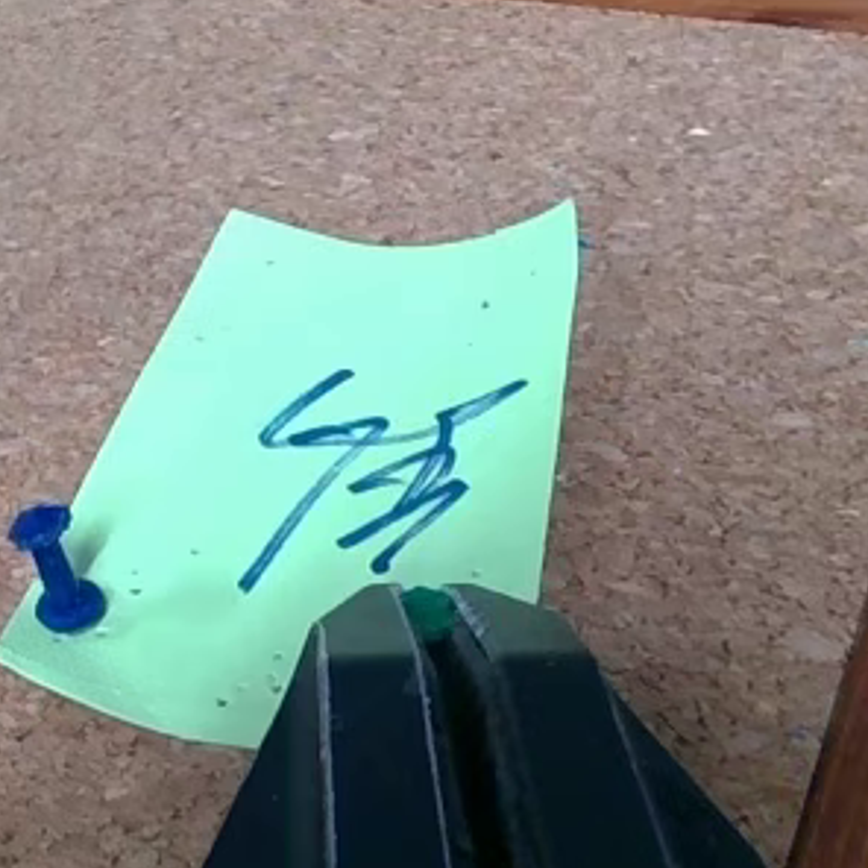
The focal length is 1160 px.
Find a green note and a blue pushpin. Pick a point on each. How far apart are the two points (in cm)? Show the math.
Green note: at (368, 450), depth ≈ 13.3 cm
Blue pushpin: at (57, 573), depth ≈ 12.0 cm
Difference across the image ≈ 3.6 cm
Depth difference = 13.3 - 12.0 = 1.3 cm
Distance = √(difference across the image² + depth difference²) = √(3.6² + 1.3²) = 3.8 cm
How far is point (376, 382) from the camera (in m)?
0.140
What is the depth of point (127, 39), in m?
0.212
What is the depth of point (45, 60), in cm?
21.1
